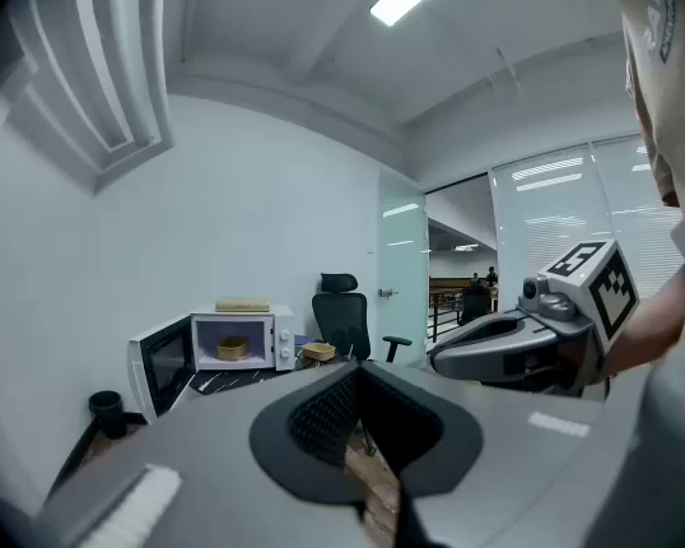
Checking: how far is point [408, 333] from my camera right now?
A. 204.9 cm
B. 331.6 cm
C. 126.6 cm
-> A
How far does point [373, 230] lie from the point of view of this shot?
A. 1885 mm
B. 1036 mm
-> A
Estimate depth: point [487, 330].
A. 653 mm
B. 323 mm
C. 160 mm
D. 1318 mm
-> C
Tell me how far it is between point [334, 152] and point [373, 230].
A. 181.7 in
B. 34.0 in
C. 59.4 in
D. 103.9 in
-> B
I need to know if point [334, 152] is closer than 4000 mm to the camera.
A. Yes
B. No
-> A
